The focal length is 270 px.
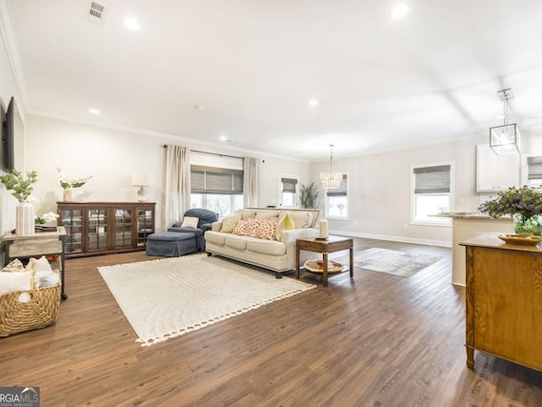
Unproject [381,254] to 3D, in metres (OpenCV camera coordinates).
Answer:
(2.31, 1.05, 5.46)

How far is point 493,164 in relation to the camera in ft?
17.9

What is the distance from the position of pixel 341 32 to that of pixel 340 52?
0.34 meters

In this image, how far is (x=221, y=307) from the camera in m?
2.75

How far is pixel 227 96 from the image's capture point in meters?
4.09

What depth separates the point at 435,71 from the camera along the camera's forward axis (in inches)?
123

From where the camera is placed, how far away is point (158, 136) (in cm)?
633

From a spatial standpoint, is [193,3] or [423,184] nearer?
[193,3]

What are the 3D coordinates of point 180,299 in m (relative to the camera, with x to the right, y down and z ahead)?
(-0.97, 1.04, 2.95)

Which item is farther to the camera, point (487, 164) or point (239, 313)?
point (487, 164)

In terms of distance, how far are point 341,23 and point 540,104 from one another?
3.99m

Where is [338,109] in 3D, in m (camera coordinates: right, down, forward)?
(1.15, -1.60, 4.48)

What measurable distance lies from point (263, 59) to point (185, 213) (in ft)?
14.1

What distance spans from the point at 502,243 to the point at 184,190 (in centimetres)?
605

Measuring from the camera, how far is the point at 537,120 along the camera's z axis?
476 cm

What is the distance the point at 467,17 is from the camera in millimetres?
2200

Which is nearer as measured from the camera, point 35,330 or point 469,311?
point 469,311

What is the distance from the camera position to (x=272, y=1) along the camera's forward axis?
2113 millimetres

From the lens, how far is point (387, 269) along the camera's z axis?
4.27 metres

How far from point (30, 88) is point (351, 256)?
5.20 metres

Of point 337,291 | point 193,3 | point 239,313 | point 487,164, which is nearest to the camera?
point 193,3

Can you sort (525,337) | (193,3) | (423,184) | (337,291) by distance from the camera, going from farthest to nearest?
(423,184) > (337,291) > (193,3) > (525,337)

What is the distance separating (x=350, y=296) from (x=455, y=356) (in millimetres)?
1265
